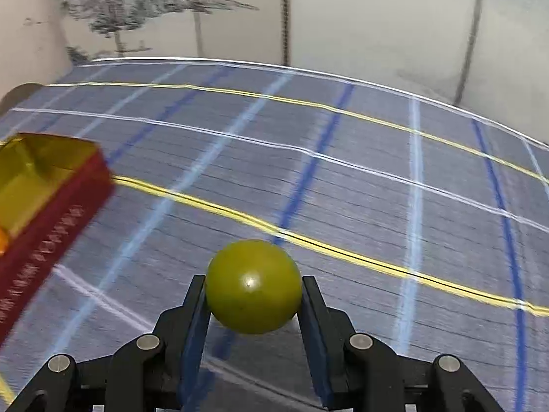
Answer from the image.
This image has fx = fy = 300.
How much jaw opening does the yellow-green fruit at column 253, row 281 require? Reply in plain English. -> 3.4cm
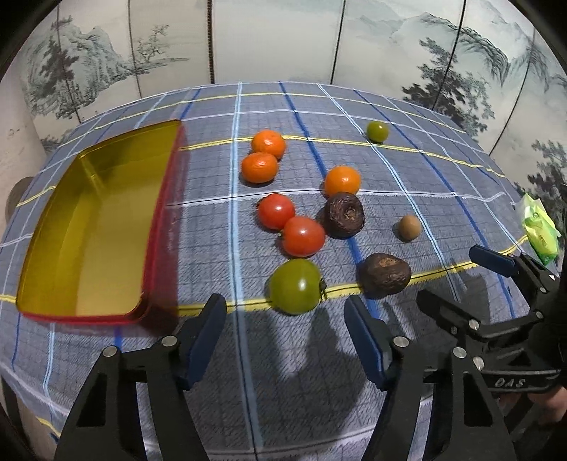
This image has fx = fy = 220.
How much jaw opening does the green tomato at column 296, row 284 require? Reply in plain English. -> 3.5cm
